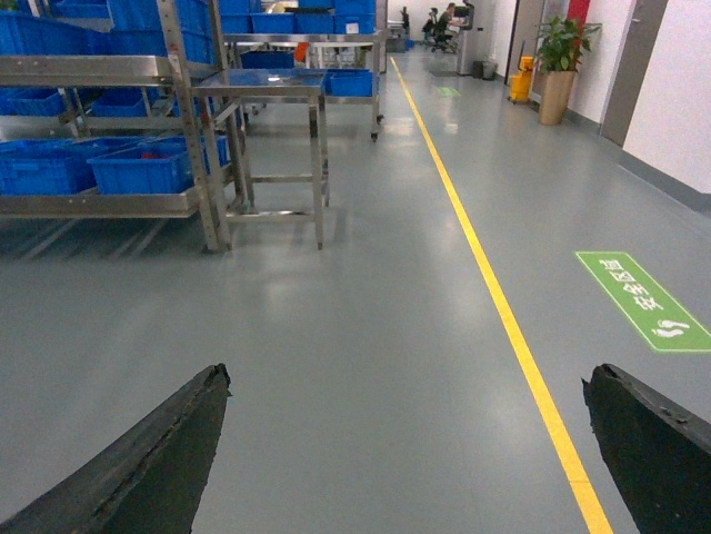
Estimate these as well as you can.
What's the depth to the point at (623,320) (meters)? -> That's 1.78 m.
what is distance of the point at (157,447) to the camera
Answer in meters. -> It's roughly 0.07 m from the lens.
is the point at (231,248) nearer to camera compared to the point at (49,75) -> no
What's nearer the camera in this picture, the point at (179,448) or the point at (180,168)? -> The point at (179,448), I think.
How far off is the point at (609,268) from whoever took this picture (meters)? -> About 2.14 m.
